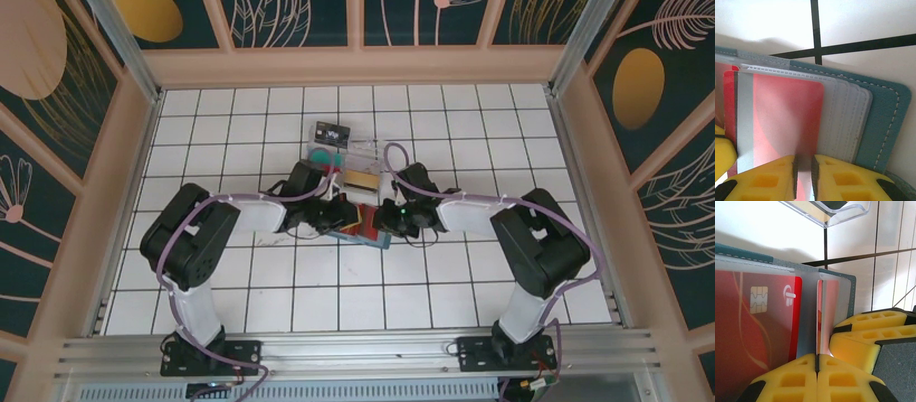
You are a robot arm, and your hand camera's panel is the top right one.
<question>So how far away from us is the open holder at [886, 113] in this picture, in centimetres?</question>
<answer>About 6.7 centimetres.</answer>
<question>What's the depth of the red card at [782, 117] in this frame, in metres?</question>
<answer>About 0.085 metres.</answer>
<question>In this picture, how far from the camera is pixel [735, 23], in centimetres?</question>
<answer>About 10.7 centimetres.</answer>
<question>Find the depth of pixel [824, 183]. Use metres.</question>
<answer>About 0.062 metres.</answer>
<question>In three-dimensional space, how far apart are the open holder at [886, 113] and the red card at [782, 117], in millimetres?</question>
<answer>About 49 millimetres.</answer>
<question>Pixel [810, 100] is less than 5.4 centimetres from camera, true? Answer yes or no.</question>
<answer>No.</answer>
